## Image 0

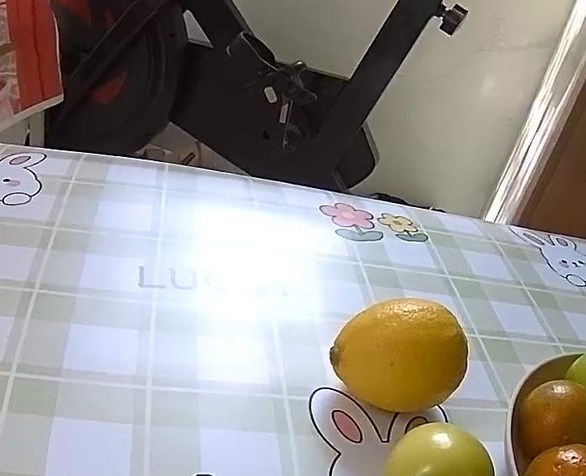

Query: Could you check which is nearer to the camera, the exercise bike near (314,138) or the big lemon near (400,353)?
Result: The big lemon
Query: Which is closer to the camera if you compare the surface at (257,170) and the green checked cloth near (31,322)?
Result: The green checked cloth near (31,322)
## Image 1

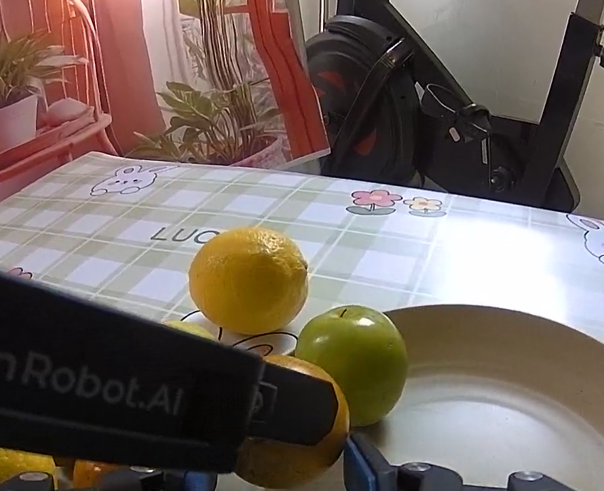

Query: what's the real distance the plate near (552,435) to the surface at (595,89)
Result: 1.065 meters
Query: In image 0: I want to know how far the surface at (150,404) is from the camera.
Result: 0.264 meters
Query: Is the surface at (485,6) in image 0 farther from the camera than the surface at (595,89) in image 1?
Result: Yes
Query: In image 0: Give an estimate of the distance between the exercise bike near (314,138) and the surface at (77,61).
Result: 0.494 meters
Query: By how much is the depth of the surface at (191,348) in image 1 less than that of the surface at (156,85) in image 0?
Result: 1.055 meters
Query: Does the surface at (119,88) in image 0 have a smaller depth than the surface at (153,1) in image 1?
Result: No
